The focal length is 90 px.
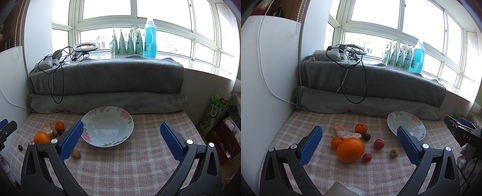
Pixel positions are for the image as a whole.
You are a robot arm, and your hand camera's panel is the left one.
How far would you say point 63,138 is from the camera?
0.07 metres

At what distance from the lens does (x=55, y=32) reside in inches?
22.10

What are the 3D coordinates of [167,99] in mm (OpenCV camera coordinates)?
(196, 17, 360)

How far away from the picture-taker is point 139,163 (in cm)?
19.5

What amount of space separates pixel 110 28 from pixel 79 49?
19.74 inches

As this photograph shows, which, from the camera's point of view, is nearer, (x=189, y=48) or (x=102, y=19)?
(x=102, y=19)

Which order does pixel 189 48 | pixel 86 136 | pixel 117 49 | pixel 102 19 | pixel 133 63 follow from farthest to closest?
pixel 189 48 → pixel 102 19 → pixel 117 49 → pixel 133 63 → pixel 86 136

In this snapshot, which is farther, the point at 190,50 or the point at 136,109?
the point at 190,50

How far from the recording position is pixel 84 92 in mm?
381

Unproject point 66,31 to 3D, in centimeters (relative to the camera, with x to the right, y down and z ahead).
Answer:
(-62.1, -72.6, 72.1)

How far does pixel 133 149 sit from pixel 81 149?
6.37 inches

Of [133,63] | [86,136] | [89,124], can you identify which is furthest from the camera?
[133,63]

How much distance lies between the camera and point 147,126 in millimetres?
314

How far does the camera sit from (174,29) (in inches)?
31.56

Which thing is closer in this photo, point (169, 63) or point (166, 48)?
point (169, 63)

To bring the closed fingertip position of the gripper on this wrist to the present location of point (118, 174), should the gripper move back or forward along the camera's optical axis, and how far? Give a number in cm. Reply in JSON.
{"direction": "forward", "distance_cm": 3.8}

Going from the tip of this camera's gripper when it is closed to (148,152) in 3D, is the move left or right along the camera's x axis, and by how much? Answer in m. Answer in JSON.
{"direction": "right", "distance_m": 0.078}

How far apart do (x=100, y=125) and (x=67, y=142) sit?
10.12 inches

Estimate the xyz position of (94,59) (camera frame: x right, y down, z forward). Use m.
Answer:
(-0.119, -0.159, 0.381)

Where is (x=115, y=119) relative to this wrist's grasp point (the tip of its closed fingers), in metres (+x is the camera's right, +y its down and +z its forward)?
(-0.024, 0.053, 0.207)

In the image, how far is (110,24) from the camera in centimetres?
80.1

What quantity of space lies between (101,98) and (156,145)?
0.27 m

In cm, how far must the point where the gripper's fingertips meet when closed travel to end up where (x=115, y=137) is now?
16.9

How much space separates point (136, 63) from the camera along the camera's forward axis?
330 millimetres

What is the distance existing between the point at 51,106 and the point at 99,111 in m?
0.25

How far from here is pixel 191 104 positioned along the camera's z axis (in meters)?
0.42

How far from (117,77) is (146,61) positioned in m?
0.13
